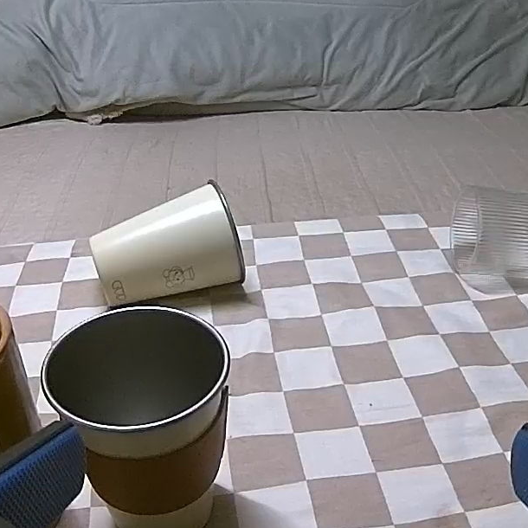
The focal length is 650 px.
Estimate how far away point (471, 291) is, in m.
0.505
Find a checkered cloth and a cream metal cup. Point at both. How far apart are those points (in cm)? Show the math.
Checkered cloth: pixel (383, 381), depth ≈ 41.9 cm
Cream metal cup: pixel (181, 244), depth ≈ 46.0 cm
Difference across the image ≈ 16.8 cm
Depth difference = 46.0 - 41.9 = 4.1 cm
Total distance = sqrt(difference across the image^2 + depth difference^2) = sqrt(16.8^2 + 4.1^2) = 17.3 cm
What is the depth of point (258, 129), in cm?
104.5
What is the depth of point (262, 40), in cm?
105.8
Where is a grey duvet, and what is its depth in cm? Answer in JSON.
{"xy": [321, 6], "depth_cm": 108.9}
